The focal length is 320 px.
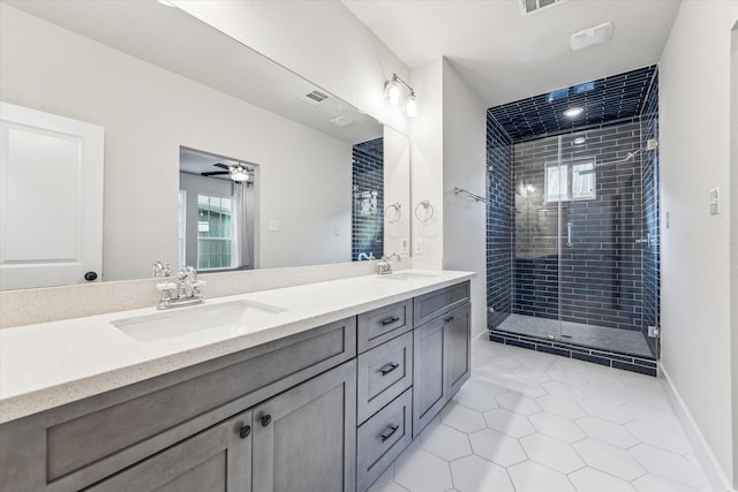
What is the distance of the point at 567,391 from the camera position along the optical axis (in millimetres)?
2273

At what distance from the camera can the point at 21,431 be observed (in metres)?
0.51

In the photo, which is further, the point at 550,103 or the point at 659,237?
the point at 550,103

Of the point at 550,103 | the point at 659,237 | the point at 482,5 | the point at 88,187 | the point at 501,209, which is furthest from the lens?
the point at 501,209

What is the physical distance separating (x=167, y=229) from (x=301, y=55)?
1.19 m

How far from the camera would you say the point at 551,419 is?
6.23 feet

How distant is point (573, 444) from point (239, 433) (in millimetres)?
1760

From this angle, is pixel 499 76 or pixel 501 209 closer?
pixel 499 76

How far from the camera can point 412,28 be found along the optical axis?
2240 millimetres

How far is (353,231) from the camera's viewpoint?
83.7 inches

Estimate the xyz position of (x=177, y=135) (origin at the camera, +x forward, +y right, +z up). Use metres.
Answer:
(1.21, -0.73, 0.42)

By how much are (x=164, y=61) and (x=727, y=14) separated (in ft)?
7.32

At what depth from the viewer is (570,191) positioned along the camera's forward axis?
3.94 metres

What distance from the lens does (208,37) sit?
1.33 metres

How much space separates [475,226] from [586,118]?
197cm

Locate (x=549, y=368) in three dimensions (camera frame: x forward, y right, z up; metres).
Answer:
(2.69, 1.53, -1.04)

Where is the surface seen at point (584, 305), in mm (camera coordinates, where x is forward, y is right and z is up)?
(3875, 2630, -733)

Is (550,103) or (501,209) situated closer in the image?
(550,103)

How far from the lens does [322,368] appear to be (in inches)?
40.9

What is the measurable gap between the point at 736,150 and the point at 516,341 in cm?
241

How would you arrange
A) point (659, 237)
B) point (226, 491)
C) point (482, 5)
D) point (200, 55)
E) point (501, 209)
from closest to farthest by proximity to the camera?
point (226, 491) < point (200, 55) < point (482, 5) < point (659, 237) < point (501, 209)

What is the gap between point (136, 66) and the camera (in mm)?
1094

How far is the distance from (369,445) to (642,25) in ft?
10.1
